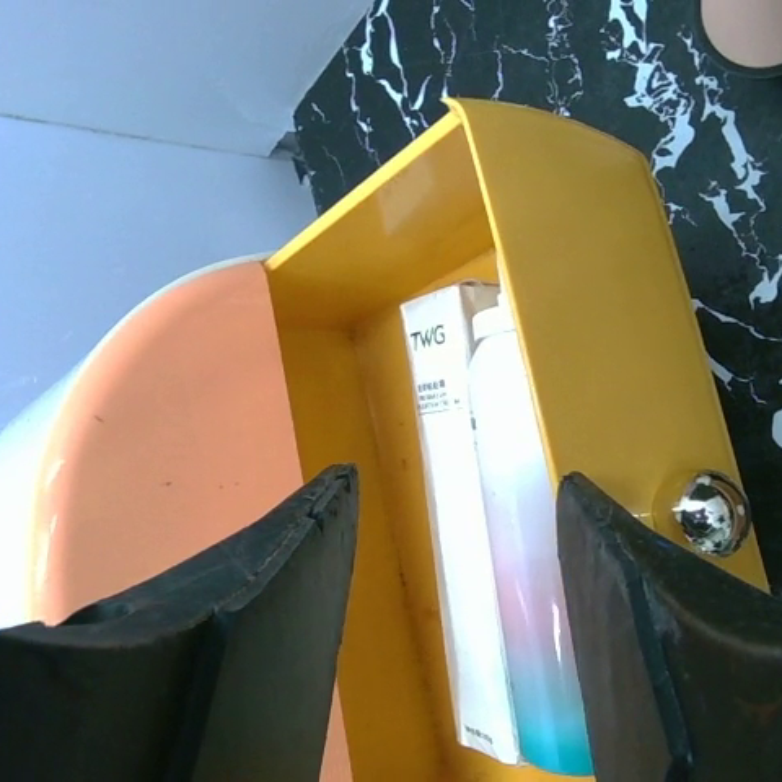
**If the silver stud gets towed away from the middle of the image, which side goes first, right or left?**
right

**To bring the silver stud to the middle of the view, should the image content be dragged left or right?**
left

